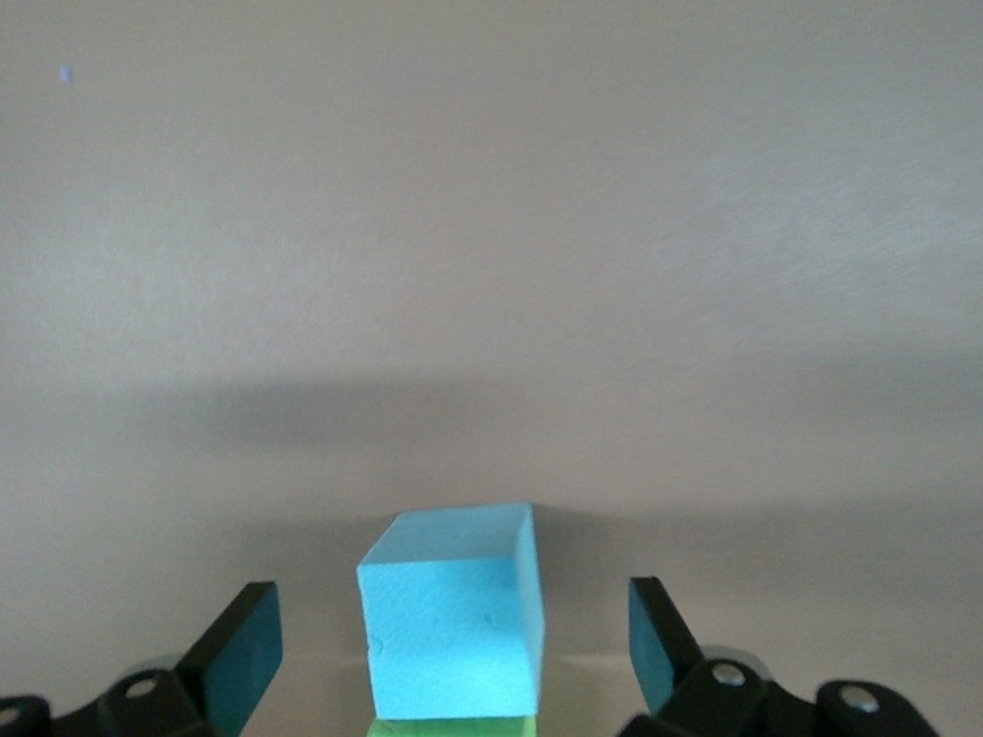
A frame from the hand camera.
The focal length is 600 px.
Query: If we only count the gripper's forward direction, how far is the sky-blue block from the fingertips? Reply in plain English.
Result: Along the tool axis, the sky-blue block sits beyond the tool tip by 1.7 inches.
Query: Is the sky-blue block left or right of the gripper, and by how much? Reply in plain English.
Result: To be in line with the sky-blue block, the fingertips should slide 0.2 inches left.
